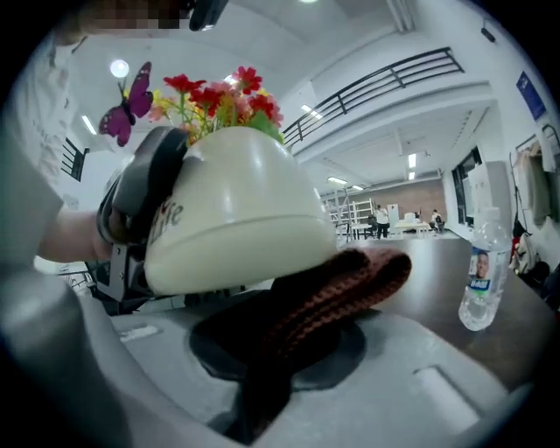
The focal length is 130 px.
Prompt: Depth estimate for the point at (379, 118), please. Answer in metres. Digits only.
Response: 1.51

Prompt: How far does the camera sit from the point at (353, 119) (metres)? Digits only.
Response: 1.77

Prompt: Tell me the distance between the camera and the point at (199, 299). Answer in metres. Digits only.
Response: 1.19

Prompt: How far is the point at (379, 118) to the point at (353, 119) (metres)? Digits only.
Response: 0.43

